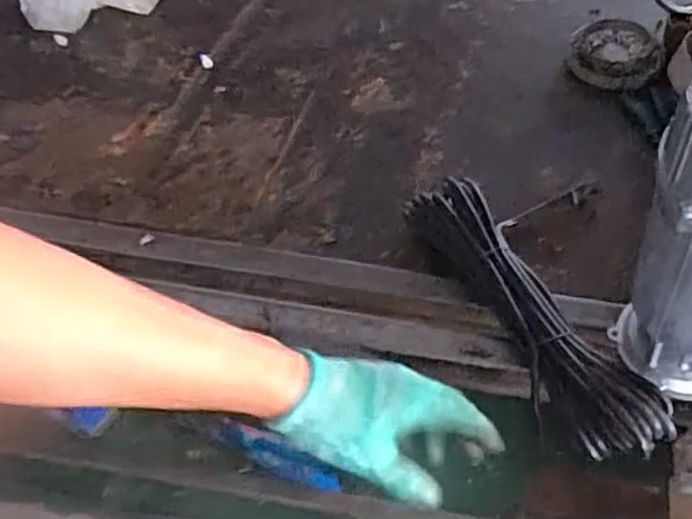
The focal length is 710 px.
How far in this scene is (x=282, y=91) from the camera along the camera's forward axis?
1038 mm

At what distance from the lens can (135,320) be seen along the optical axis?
1.536ft

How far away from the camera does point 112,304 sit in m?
0.465

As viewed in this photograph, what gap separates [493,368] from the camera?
0.707m

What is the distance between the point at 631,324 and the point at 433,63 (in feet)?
1.726

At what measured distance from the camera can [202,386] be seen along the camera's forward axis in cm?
48.2

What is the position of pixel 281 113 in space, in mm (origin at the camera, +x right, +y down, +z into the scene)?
(-81, -201, 1004)

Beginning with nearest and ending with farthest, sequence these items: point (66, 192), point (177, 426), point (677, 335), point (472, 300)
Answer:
point (677, 335) < point (472, 300) < point (66, 192) < point (177, 426)

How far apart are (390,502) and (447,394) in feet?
2.617

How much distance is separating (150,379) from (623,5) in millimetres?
943

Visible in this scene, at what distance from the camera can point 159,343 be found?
1.543 ft

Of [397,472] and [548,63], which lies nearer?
[397,472]

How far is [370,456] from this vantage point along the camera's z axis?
1.654 feet

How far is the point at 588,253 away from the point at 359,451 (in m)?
0.401

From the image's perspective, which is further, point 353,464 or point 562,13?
point 562,13

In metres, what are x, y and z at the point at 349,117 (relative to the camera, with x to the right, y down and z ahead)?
(0.009, -0.196, 0.992)

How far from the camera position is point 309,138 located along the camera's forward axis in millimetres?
960

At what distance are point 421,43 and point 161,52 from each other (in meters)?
0.392

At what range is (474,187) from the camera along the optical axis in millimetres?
778

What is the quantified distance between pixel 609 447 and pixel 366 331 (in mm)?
268

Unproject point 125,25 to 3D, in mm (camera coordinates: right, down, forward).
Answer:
(-322, -356, 1158)

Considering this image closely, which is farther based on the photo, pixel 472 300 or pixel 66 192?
pixel 66 192

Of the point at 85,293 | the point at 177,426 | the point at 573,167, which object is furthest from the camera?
the point at 177,426
